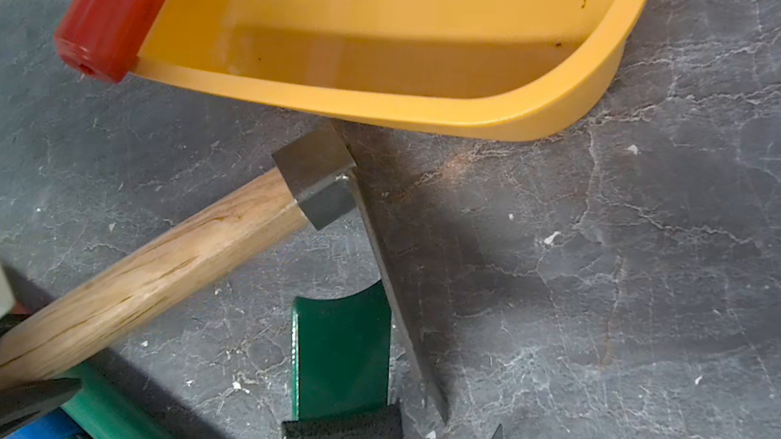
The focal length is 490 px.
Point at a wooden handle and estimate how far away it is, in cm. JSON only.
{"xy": [253, 218], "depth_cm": 20.2}
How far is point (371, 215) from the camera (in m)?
0.216
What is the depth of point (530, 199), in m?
0.215
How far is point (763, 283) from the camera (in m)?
0.180
